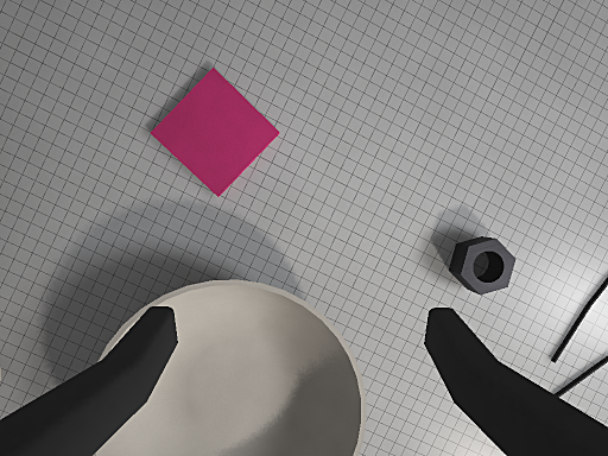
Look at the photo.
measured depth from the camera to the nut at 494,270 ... 23.7cm
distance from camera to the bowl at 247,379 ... 23.4cm
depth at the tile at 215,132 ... 22.4cm
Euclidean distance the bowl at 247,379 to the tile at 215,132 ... 15.8cm
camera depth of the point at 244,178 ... 23.1cm
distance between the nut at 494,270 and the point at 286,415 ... 16.6cm
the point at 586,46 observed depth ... 24.1cm
